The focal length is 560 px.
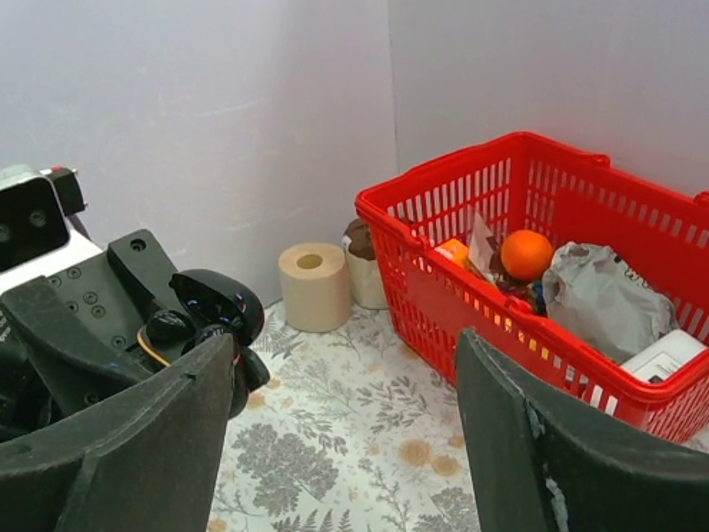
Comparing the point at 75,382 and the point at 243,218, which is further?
the point at 243,218

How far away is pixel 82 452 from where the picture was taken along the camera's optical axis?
71 mm

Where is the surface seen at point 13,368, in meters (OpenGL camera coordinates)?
(-0.193, -0.058, -0.312)

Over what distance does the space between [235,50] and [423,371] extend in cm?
52.7

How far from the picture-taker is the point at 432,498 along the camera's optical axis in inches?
25.23

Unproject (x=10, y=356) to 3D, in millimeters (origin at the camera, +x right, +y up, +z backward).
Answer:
(-193, -51, -309)

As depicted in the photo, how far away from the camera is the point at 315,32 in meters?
0.86

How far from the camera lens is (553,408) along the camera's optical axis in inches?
3.69

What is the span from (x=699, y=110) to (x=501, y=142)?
0.26m

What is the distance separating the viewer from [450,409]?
742mm

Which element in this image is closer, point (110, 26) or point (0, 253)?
point (0, 253)

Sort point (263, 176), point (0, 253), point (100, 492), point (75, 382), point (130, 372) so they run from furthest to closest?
point (263, 176)
point (0, 253)
point (75, 382)
point (130, 372)
point (100, 492)

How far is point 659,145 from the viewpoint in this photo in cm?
71.6

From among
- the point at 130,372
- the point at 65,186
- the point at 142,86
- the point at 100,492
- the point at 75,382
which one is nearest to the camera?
the point at 100,492

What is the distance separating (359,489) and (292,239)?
1.559ft

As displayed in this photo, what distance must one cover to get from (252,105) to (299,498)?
55.5cm

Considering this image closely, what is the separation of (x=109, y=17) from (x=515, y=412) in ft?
2.42

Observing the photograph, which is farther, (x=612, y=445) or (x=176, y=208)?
(x=176, y=208)

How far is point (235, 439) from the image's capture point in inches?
28.95

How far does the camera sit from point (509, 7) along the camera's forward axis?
790mm

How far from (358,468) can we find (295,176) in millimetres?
489

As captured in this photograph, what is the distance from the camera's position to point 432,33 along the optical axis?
89.9 cm

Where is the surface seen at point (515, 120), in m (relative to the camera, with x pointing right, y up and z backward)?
(0.246, 0.222, -0.864)
